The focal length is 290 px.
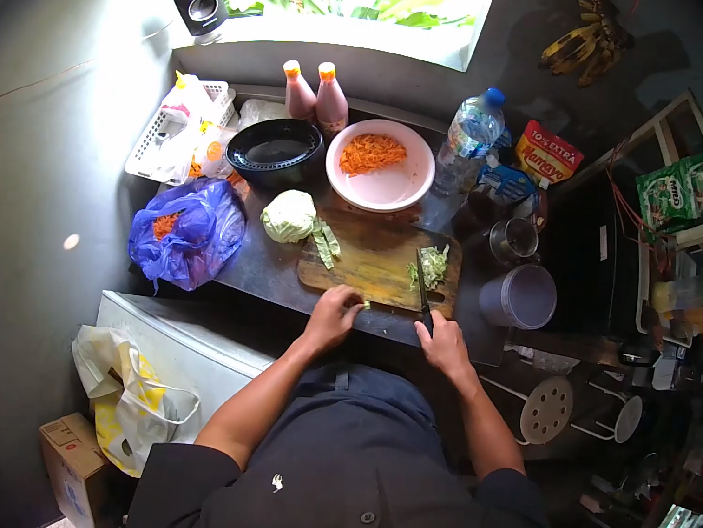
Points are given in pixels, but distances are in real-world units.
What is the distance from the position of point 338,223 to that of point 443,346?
34.1 cm

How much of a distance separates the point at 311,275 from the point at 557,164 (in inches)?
22.92

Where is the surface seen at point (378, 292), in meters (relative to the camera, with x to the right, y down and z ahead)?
(0.057, 0.060, 0.594)

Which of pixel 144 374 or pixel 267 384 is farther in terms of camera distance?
pixel 144 374

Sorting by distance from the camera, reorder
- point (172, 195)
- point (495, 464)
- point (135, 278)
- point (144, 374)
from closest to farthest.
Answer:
point (495, 464) < point (144, 374) < point (172, 195) < point (135, 278)

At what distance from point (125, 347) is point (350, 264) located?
0.52 meters

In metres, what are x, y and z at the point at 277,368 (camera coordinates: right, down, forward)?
(-0.122, 0.173, 0.438)

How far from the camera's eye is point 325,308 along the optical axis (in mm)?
506

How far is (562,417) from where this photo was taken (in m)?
0.85

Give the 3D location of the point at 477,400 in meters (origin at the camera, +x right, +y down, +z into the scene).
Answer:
(0.217, 0.233, 0.415)

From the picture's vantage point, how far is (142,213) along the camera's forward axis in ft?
1.68

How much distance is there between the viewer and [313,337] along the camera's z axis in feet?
1.57

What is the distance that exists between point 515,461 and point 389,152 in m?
0.69

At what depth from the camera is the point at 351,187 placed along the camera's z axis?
24.95 inches

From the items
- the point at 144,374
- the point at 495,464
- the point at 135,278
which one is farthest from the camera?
the point at 135,278

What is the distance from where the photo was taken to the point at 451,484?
0.815 feet

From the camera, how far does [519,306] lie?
44.8 centimetres

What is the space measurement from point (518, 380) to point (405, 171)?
1.50 metres

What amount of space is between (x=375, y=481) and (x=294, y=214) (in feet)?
1.60

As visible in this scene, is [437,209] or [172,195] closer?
[172,195]

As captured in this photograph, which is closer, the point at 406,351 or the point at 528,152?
the point at 528,152

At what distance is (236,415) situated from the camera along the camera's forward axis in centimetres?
34.4

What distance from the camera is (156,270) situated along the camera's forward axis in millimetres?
487
